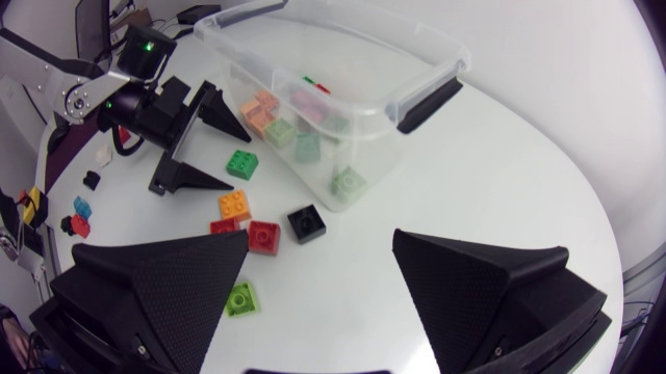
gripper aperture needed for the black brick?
33 millimetres
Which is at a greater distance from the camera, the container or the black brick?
the black brick
